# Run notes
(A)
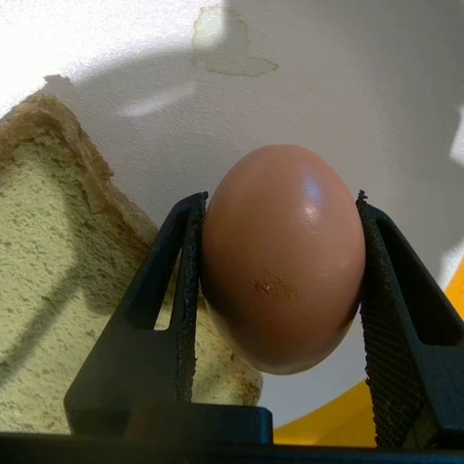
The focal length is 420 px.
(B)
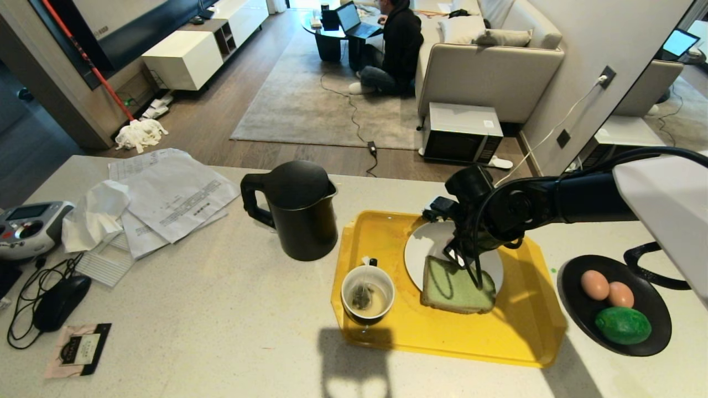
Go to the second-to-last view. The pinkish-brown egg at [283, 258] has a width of 3.9 cm.
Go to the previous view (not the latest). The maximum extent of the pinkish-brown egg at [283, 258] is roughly 5.7 cm.
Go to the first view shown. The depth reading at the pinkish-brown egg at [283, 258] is 9.0 cm.
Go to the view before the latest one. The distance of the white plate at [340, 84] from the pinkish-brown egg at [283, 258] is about 5.4 cm.
